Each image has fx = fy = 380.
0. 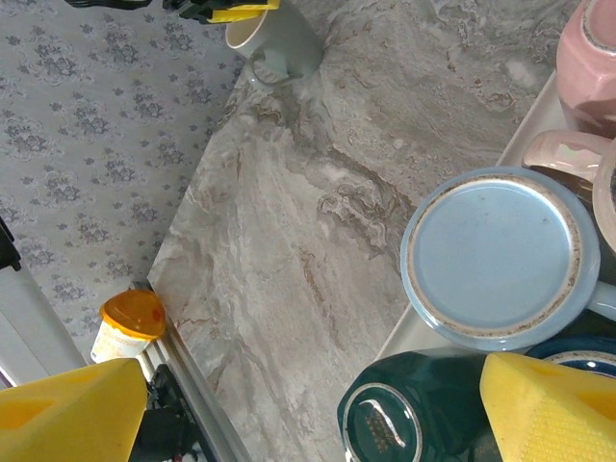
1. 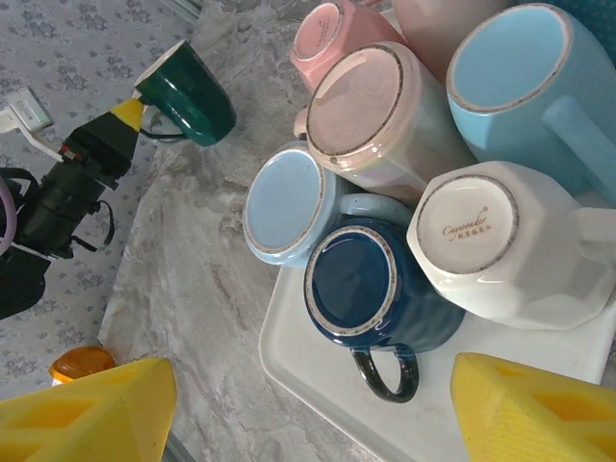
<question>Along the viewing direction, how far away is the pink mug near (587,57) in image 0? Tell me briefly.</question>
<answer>Its depth is about 170 mm.</answer>
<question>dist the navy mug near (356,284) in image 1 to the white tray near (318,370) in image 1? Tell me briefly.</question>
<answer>I get 144 mm.</answer>
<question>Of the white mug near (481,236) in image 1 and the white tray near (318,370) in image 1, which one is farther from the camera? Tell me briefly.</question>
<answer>I'd go with the white tray.</answer>
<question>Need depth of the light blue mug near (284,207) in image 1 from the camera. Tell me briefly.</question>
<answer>Depth: 298 mm.</answer>
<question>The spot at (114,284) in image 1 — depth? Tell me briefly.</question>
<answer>Close to 715 mm.</answer>
